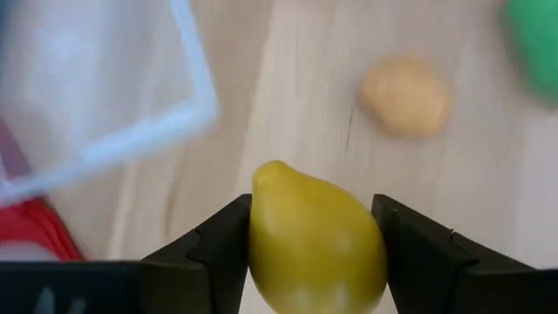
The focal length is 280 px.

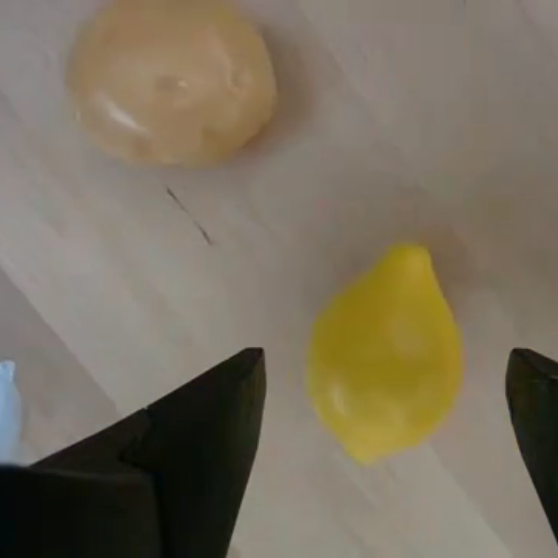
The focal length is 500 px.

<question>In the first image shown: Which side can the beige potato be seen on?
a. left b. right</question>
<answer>b.</answer>
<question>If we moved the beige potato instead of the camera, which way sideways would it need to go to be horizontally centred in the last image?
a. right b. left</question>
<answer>a.</answer>
